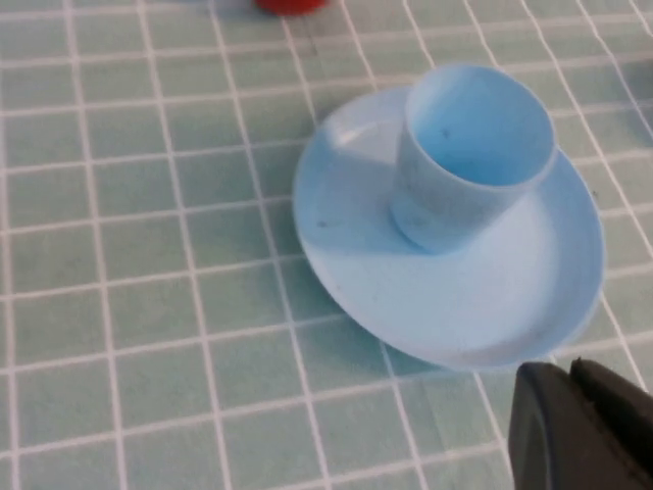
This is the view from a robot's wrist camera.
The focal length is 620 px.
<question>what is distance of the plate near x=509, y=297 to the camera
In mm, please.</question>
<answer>359 millimetres</answer>
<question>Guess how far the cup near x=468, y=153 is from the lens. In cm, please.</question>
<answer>36.3 centimetres</answer>
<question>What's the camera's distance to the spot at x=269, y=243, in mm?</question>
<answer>356 millimetres</answer>
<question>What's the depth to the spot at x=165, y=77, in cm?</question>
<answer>39.8 centimetres</answer>
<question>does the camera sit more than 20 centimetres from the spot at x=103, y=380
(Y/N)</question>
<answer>Y</answer>
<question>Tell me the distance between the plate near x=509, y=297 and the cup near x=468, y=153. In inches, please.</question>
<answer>3.4 inches</answer>
